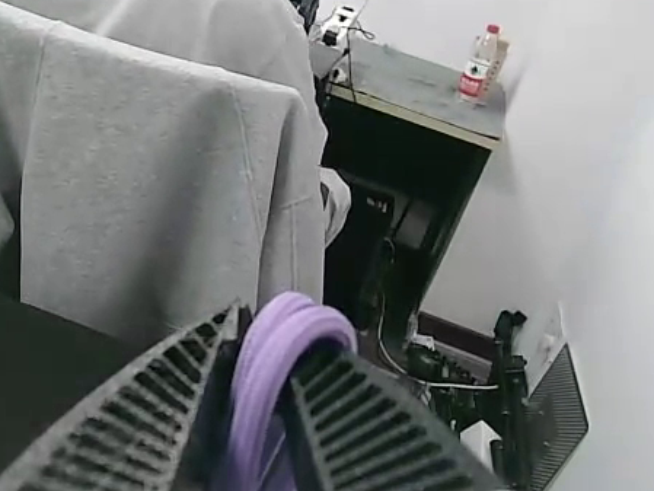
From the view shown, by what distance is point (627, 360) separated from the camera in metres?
1.28

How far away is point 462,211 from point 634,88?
0.57 meters

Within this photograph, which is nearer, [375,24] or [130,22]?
[130,22]

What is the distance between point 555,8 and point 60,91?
66.90 inches

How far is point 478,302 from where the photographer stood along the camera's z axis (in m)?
2.08

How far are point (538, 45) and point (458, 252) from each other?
0.66m

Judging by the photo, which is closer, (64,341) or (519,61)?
(64,341)

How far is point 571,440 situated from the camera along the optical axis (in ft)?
4.54

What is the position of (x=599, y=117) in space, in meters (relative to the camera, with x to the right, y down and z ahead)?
(0.706, -0.334, 1.735)

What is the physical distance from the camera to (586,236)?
5.673 ft

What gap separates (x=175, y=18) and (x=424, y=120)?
111.7 cm

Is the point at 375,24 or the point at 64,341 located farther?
the point at 375,24

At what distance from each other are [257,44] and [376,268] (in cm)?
136.9

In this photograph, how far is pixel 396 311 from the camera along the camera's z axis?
2.16 metres

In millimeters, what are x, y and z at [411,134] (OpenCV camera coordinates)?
(253, -331, 1969)

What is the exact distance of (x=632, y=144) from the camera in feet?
5.25

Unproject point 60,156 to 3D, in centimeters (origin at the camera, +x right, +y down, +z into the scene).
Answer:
(-25.5, -8.5, 62.0)

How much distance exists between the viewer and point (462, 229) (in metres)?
2.00

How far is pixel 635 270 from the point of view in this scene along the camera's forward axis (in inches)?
54.03

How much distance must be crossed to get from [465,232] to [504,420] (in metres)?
0.56

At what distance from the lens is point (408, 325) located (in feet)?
6.87
